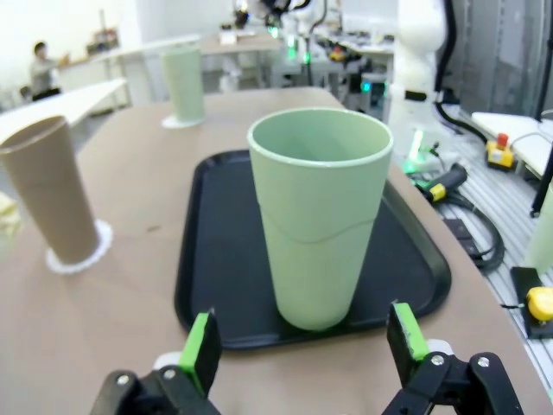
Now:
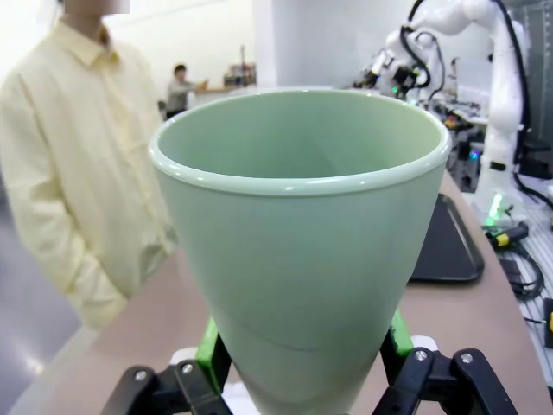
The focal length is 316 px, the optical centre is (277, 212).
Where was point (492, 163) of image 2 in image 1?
[408, 93]
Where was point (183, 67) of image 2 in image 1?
[43, 45]
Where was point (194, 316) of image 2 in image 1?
out of view
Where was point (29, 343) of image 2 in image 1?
out of view
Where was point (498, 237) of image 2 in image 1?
[432, 189]
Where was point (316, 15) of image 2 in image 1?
out of view
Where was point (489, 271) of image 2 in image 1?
[460, 278]
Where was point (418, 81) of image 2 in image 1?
[296, 1]
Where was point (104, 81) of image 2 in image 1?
out of view
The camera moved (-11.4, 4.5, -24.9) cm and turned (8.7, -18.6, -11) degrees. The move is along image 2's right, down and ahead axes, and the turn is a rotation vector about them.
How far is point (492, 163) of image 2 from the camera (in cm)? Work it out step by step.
Match in image 1: (408, 93)
Lens distortion: too large to triangulate
Depth ≈ 80.0 cm
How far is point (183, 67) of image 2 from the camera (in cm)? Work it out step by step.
Match in image 1: (43, 45)
Lens distortion: too large to triangulate
Depth ≈ 378.7 cm
